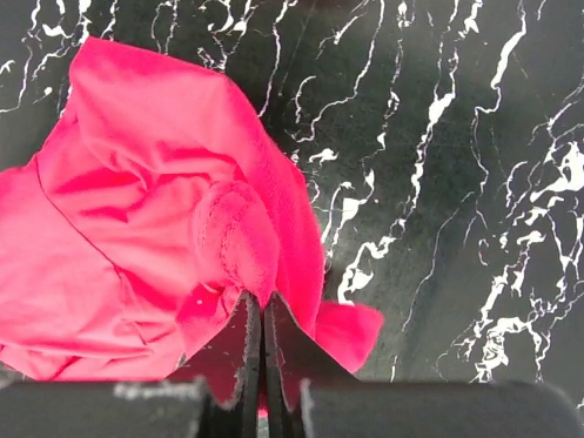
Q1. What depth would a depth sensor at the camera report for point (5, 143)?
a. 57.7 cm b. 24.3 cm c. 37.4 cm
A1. c

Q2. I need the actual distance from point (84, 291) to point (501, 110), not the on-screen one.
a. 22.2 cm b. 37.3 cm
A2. b

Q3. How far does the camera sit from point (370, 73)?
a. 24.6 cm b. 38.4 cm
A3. b

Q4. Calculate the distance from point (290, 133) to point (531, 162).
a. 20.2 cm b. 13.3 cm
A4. a

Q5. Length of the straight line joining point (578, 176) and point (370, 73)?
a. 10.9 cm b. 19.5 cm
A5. b

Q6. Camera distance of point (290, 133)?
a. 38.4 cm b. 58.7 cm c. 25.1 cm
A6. a

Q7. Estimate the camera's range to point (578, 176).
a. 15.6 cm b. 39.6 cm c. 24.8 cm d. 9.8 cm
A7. b

